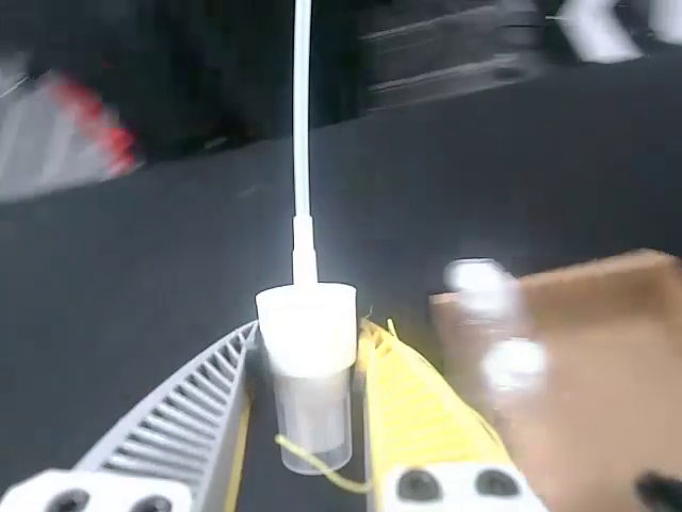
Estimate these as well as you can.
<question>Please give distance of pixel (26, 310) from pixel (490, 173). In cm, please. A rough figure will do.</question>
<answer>around 49 cm</answer>
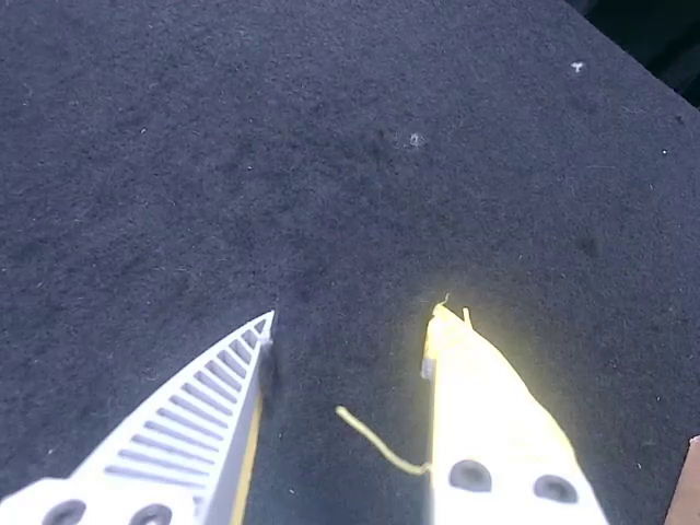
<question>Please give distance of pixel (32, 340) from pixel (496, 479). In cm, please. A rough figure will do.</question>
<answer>around 15 cm</answer>
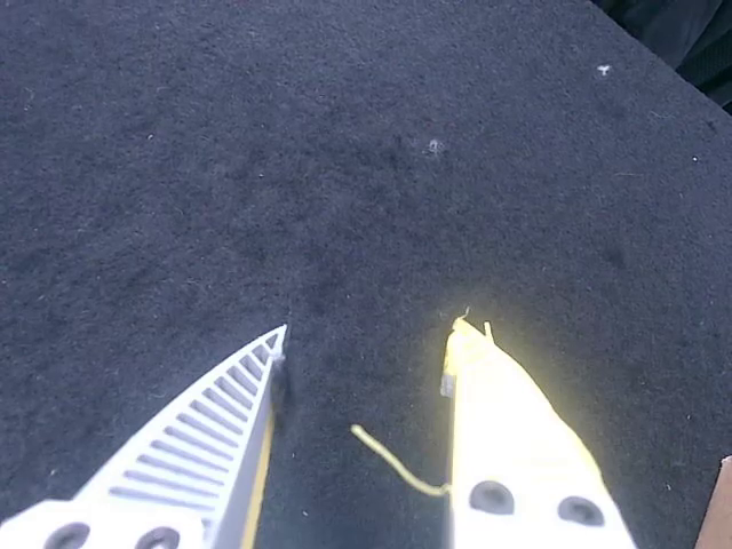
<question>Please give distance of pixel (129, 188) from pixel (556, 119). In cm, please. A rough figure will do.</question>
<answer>around 22 cm</answer>
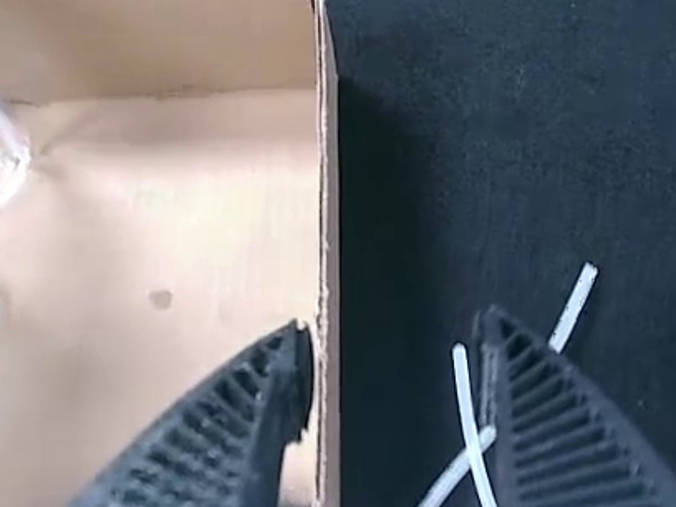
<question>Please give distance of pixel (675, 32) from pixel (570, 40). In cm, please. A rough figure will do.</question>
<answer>around 3 cm</answer>
